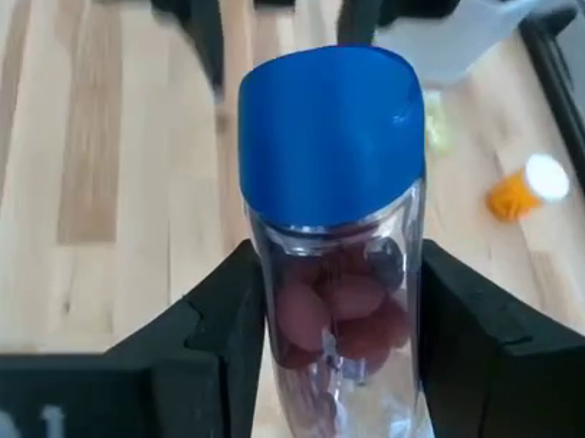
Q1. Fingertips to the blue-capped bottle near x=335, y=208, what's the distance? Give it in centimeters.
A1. Close to 3.3 centimeters.

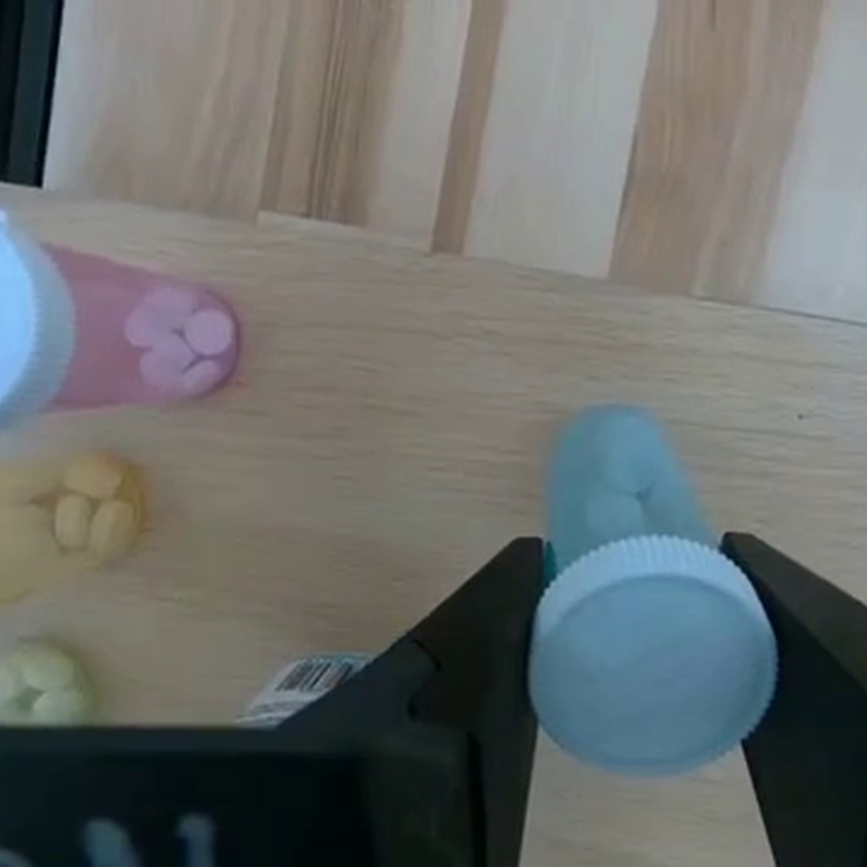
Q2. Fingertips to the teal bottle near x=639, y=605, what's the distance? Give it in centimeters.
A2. Close to 2.9 centimeters.

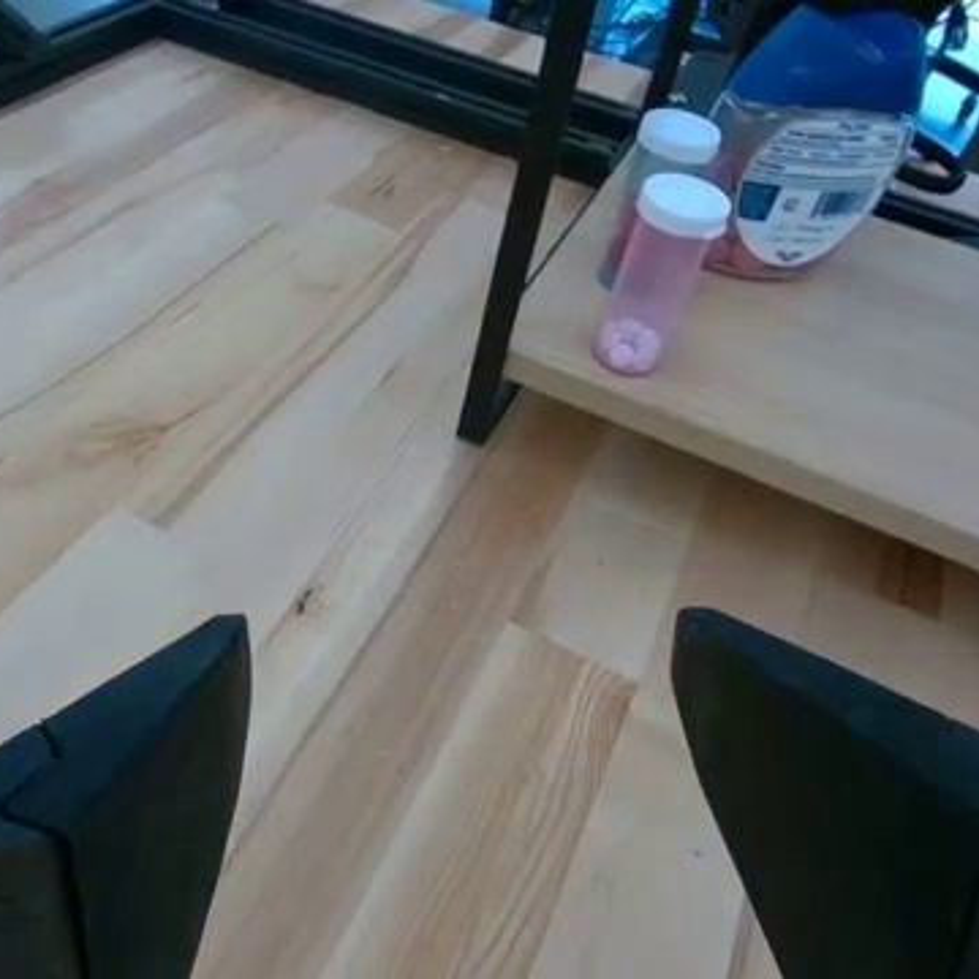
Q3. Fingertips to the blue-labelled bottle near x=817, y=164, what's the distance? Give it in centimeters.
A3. Close to 28.6 centimeters.

